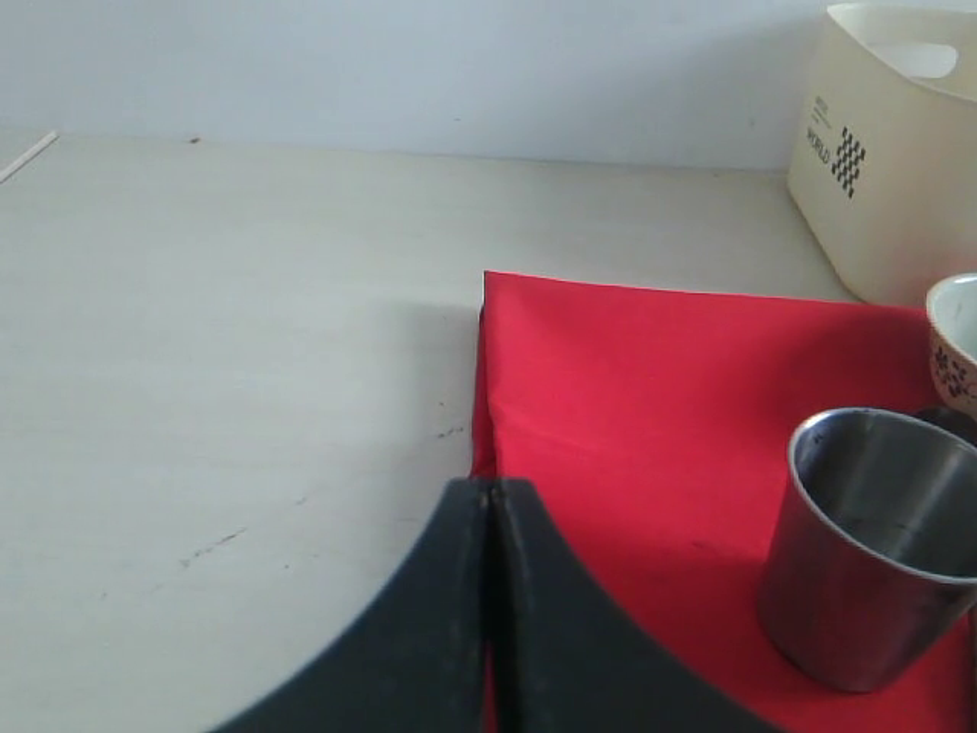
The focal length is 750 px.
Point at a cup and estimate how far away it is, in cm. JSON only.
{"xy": [870, 552], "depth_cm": 23.1}
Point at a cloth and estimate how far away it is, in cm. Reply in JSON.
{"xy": [641, 382], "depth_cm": 40.4}
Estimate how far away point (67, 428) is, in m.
0.371
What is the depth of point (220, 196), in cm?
58.0
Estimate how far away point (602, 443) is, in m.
0.368
